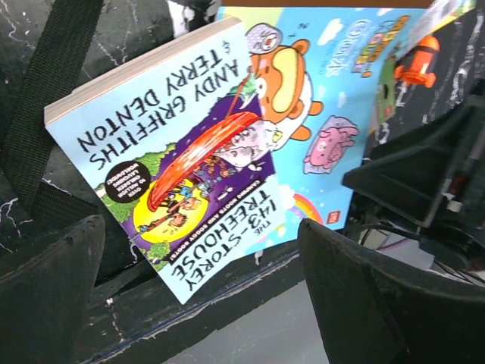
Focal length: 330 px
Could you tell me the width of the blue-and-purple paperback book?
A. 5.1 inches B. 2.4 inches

A

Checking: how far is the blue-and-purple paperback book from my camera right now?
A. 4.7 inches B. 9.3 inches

B

